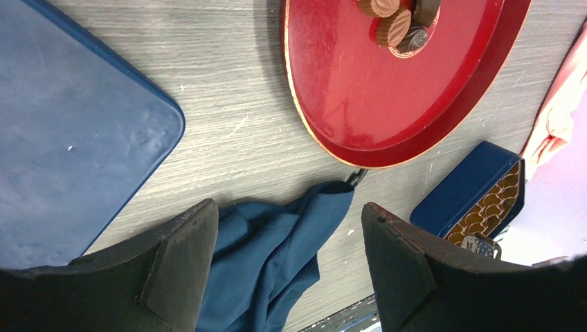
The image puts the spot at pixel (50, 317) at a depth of 2.0in.
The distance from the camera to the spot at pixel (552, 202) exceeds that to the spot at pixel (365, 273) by 6.5in.
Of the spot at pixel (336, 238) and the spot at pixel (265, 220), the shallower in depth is the spot at pixel (265, 220).
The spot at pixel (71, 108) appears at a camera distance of 7.3in.
